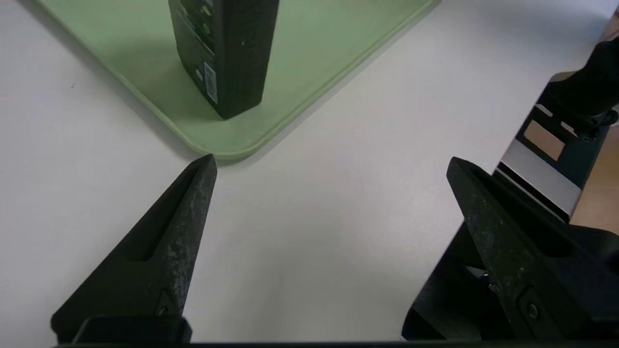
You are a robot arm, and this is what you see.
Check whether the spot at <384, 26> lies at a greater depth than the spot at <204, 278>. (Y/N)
Y
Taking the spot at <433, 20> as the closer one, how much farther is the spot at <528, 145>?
Around 10.2 centimetres deeper.
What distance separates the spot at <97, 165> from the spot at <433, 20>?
32.5 centimetres
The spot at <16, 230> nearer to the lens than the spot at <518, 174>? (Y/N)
Y
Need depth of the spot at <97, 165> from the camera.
Looks like 18.9 centimetres.
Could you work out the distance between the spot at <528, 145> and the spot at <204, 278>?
Approximately 44.3 centimetres.
